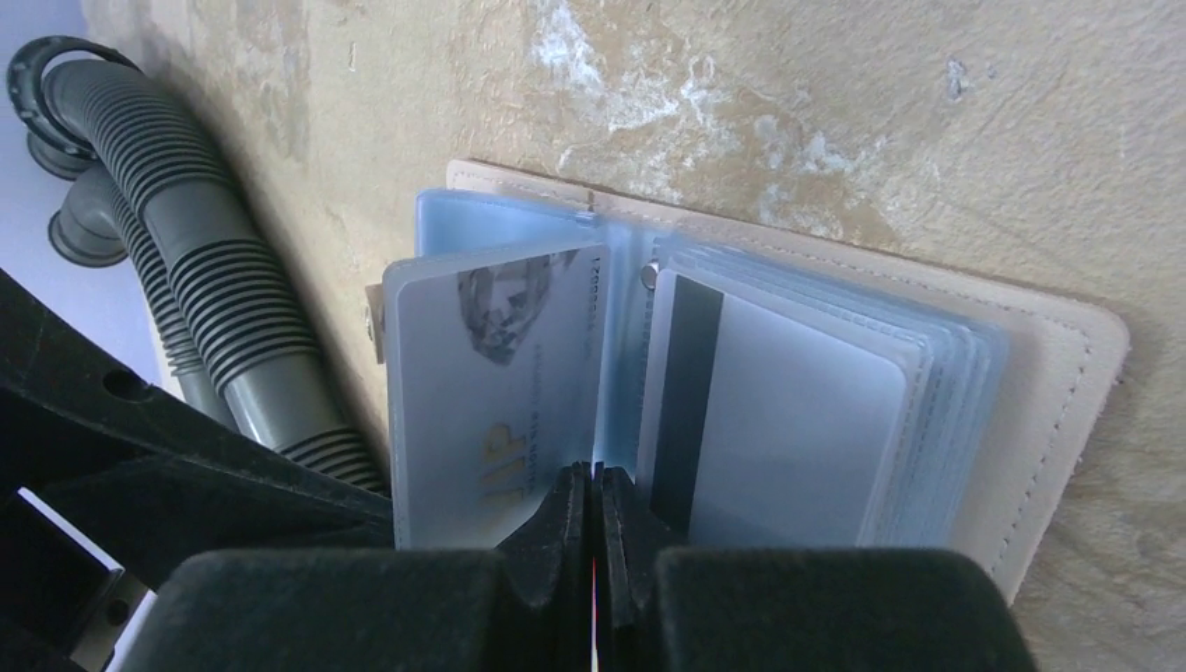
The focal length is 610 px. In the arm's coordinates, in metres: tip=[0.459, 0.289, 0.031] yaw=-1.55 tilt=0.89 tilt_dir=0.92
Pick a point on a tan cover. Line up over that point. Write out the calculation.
Tan cover: pixel (1065, 364)
Going straight down, the gripper lands at: (638, 470)
Error right in the picture ~ 0.084 m
Error up in the picture ~ 0.044 m
Picture right, in the arm's axes = (cos(yaw), sin(yaw)) = (cos(-1.55), sin(-1.55)) = (0.021, -1.000)
Picture up, in the arm's axes = (-sin(yaw), cos(yaw)) = (1.000, 0.021)
Move = error right * picture right + error up * picture up = 0.084 * (0.021, -1.000) + 0.044 * (1.000, 0.021) = (0.046, -0.083) m
New position = tip + move = (0.459, 0.289) + (0.046, -0.083) = (0.505, 0.206) m
Length of the move = sqrt(0.046**2 + (-0.083)**2) = 0.095 m
Lined up to begin with (within 0.02 m)? 0.095 >= 0.02, so no
